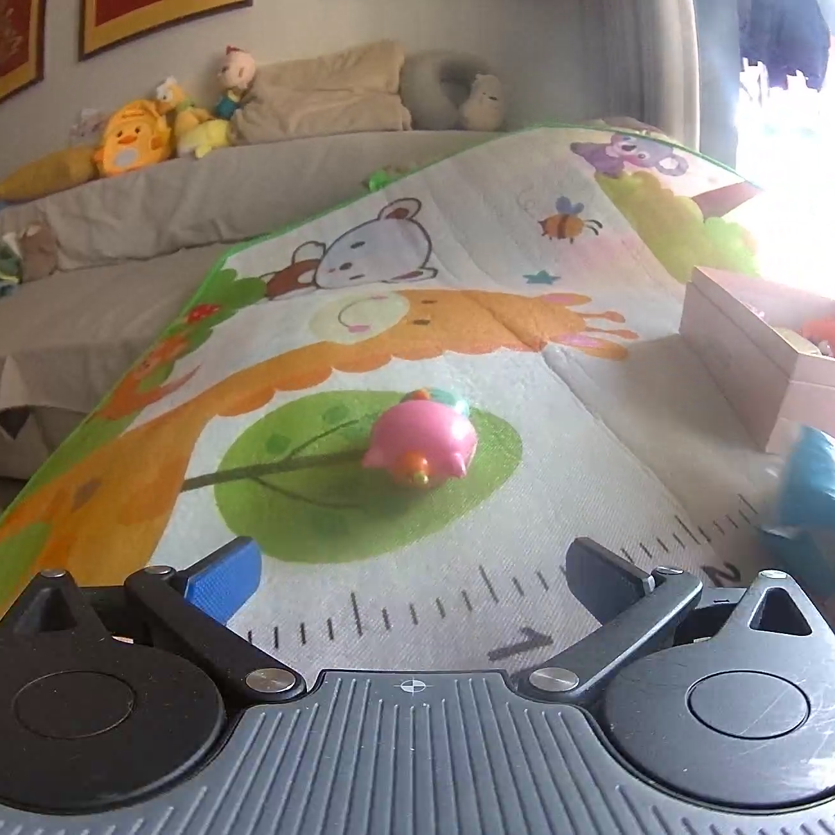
the pig grasp width: 48 millimeters
the pig at (423, 447) to the box at (796, 379) dist: 219 millimeters
the box depth (from camera): 210 millimeters
